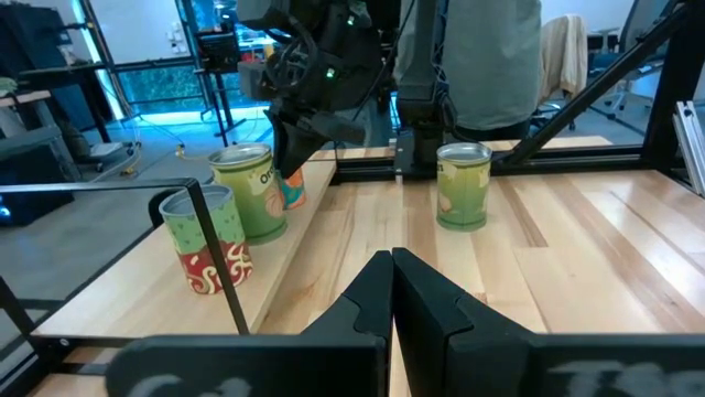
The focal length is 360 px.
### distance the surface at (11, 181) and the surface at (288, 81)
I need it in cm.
303 cm

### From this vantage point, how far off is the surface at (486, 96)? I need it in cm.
79 cm

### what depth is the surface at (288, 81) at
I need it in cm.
36 cm

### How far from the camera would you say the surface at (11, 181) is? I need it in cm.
239 cm

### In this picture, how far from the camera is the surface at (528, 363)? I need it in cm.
4 cm

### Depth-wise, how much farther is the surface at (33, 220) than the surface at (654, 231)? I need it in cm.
213 cm

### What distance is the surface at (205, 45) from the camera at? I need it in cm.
346 cm

